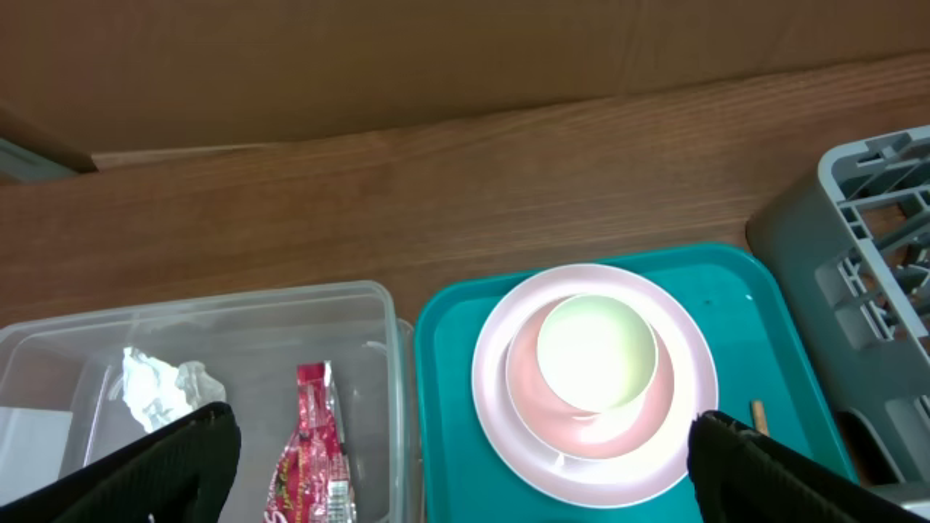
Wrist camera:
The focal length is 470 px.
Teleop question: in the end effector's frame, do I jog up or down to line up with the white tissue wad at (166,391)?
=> Down
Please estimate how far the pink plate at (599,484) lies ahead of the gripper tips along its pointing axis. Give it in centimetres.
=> 16.7 centimetres
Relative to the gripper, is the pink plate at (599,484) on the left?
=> No
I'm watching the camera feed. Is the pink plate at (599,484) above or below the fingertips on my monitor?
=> Below
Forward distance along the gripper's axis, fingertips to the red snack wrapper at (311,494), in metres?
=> 0.172 metres
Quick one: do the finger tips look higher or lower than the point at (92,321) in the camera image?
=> Lower
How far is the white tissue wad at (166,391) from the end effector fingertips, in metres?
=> 0.357 metres
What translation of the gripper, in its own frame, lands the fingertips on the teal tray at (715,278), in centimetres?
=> Right: 21.3 centimetres / down: 11.6 centimetres / forward: 28.5 centimetres
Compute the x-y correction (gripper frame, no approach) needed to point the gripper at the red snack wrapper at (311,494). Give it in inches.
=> Left: 4.6 inches / down: 9.6 inches
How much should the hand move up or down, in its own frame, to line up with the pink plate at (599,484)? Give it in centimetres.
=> Down: 22.4 centimetres
